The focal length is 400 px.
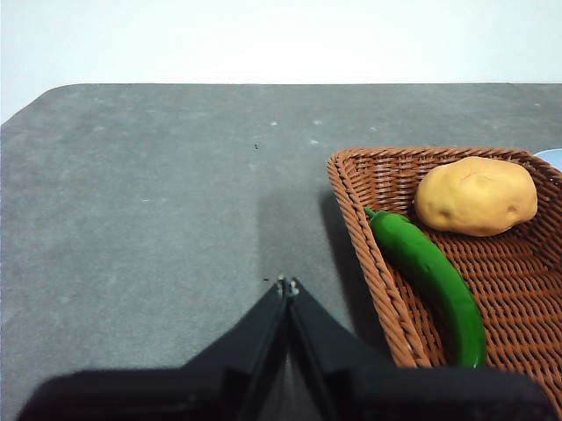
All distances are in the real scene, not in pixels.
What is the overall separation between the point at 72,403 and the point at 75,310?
9.97 inches

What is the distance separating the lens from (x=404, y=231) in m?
0.29

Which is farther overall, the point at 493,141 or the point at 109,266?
the point at 493,141

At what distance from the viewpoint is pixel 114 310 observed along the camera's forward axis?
274 millimetres

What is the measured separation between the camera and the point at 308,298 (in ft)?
0.38

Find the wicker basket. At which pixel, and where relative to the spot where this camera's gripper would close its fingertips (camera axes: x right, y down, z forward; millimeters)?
(350,189), offset (47, -43, 163)

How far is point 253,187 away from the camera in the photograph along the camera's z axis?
1.390 ft

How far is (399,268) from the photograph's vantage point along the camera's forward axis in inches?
11.28

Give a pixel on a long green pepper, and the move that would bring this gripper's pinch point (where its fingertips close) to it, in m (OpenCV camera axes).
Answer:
(429, 276), offset (0.092, 0.015, 0.125)

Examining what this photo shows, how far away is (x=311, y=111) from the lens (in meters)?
0.63

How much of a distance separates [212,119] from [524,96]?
562mm

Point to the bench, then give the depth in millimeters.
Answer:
[158, 201], 392 millimeters

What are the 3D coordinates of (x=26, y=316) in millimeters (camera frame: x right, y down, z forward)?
(-174, 70, 267)

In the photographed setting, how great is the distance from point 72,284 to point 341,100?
0.52 meters

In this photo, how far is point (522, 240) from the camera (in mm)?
331

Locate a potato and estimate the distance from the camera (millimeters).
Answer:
(476, 196), 300 millimeters

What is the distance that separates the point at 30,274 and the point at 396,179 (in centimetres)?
30.8

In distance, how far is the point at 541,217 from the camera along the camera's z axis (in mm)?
329

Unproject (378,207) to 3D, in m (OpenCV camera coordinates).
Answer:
(0.084, -0.003, 0.365)

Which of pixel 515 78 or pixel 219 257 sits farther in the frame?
pixel 515 78

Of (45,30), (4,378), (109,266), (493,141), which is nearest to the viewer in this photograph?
(4,378)
